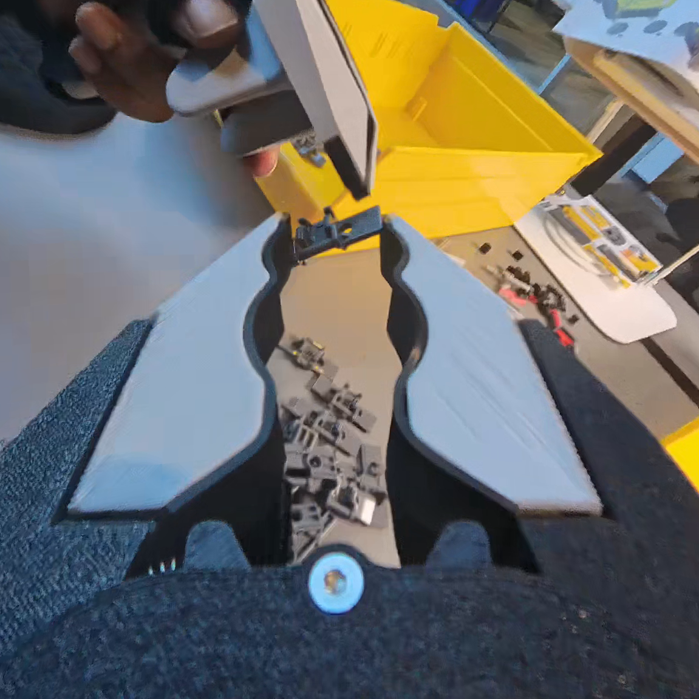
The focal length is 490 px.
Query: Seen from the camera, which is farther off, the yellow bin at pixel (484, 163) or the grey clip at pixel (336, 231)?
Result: The yellow bin
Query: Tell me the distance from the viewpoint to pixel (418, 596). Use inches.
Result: 2.2in
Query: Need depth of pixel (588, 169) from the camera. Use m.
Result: 2.036m
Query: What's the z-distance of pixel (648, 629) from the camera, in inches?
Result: 2.3in
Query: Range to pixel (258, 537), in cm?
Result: 19.9cm
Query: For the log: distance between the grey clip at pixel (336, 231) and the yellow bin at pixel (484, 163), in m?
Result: 0.209m
